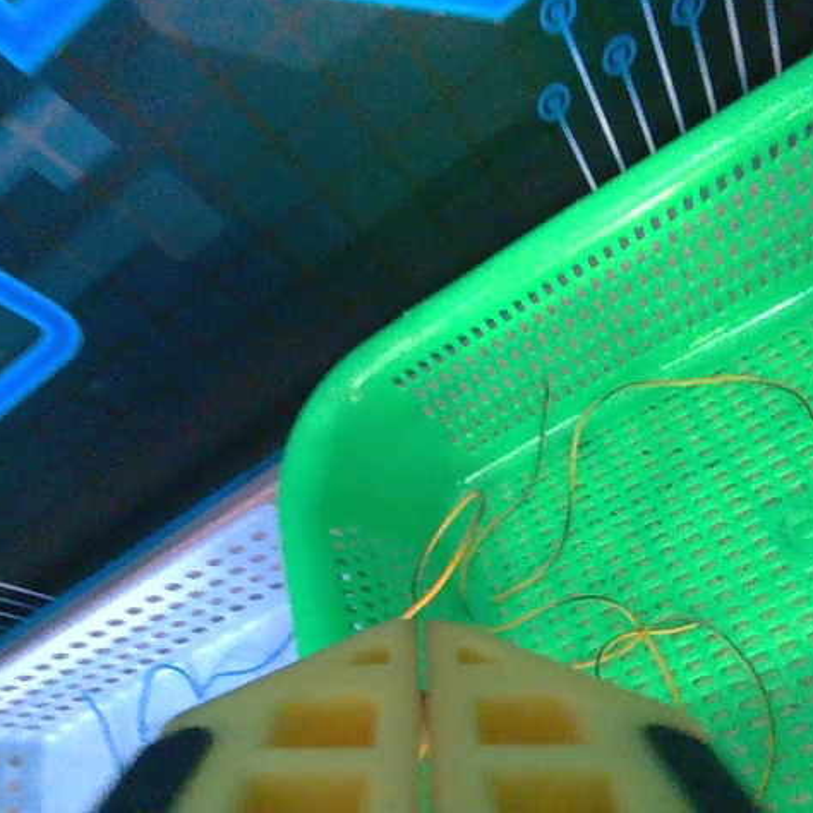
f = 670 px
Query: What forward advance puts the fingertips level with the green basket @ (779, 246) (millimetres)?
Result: 231
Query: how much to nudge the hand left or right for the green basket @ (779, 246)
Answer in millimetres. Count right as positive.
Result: +160
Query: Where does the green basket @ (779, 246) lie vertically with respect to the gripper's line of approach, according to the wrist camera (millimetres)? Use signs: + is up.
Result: +6
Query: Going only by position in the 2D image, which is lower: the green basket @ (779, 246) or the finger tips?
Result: the finger tips
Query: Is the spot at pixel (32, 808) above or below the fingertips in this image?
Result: below
